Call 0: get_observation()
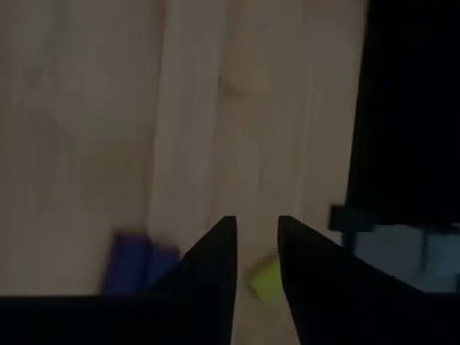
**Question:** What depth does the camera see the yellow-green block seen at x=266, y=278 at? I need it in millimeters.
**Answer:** 281 millimetres

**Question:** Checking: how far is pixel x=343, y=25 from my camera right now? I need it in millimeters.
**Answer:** 296 millimetres

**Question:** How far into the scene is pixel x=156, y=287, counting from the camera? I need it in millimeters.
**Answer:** 61 millimetres

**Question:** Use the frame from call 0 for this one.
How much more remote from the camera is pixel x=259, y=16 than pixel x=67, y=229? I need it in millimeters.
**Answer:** 47 millimetres

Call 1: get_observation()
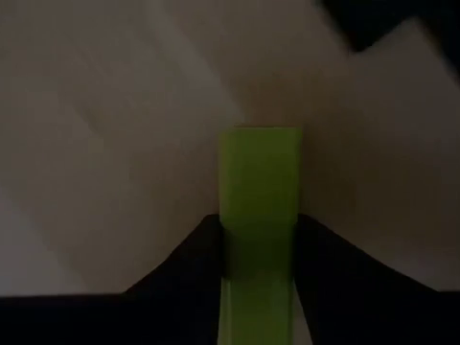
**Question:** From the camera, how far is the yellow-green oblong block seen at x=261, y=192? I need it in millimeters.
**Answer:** 89 millimetres

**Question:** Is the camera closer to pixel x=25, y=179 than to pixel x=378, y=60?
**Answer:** No

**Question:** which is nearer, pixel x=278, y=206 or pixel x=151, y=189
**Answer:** Pixel x=278, y=206

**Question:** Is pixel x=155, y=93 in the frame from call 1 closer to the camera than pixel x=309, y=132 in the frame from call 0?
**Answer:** Yes

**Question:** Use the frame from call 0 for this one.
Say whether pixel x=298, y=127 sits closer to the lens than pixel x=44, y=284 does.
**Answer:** No

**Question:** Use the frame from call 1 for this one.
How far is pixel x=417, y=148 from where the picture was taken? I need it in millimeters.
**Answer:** 101 millimetres

